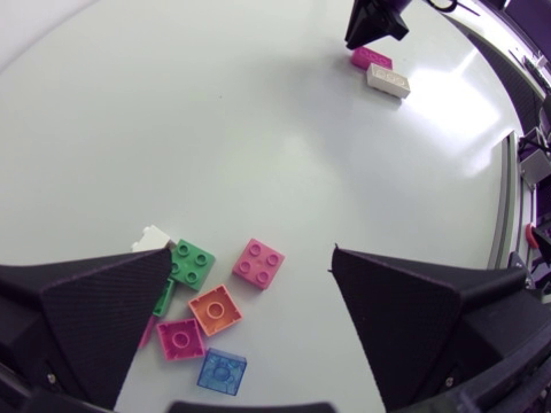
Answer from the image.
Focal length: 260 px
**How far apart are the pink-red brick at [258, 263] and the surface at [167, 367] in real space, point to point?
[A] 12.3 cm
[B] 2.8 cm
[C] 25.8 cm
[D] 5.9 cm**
[A] 12.3 cm

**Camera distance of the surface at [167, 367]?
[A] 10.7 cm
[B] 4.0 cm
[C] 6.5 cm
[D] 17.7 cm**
[D] 17.7 cm

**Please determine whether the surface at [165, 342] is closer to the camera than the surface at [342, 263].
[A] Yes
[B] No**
[B] No

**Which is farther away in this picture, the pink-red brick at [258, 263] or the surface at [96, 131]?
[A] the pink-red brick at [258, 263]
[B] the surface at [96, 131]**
[B] the surface at [96, 131]

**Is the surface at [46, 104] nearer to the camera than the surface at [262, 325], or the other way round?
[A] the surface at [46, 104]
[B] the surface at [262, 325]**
[B] the surface at [262, 325]

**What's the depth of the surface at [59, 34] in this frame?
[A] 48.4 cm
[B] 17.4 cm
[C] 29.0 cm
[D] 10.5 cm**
[C] 29.0 cm

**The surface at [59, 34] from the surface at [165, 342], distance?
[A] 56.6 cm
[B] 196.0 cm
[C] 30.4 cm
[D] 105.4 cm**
[A] 56.6 cm

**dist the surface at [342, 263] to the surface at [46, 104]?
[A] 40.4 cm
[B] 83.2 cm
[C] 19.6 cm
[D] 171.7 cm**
[A] 40.4 cm

